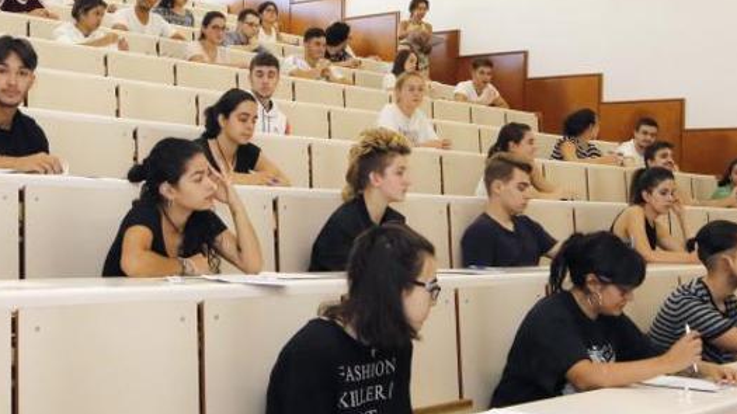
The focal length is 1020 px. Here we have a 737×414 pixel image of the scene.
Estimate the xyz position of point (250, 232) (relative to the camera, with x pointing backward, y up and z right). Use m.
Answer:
(-2.32, -0.06, -0.27)

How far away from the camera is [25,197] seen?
2067mm

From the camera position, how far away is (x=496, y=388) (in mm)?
2199

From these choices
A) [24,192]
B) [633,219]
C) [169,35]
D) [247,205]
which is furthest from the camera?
[169,35]

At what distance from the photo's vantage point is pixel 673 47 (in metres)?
6.09

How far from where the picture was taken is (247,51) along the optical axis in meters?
5.42

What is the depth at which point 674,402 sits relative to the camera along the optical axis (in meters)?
1.70

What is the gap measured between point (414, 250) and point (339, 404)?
28cm

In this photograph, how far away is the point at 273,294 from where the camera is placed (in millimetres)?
1785

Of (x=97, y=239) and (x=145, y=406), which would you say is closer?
(x=145, y=406)

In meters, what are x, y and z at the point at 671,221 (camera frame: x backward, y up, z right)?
(-4.12, -0.05, 1.18)

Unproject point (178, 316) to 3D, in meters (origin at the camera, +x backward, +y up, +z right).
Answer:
(-1.64, -0.18, -0.31)

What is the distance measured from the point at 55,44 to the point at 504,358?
88.3 inches

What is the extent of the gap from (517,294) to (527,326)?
0.91 ft

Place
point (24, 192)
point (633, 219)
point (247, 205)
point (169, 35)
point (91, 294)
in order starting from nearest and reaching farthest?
point (91, 294) < point (24, 192) < point (247, 205) < point (633, 219) < point (169, 35)

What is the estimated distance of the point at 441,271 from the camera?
247 centimetres

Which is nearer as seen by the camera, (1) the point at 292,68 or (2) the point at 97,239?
(2) the point at 97,239

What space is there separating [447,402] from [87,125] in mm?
1288

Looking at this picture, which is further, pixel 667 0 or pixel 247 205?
pixel 667 0

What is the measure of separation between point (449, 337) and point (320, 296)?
376 millimetres

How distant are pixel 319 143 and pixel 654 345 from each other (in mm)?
1456

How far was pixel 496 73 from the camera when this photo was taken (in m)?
6.74

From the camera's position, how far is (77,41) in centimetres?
431
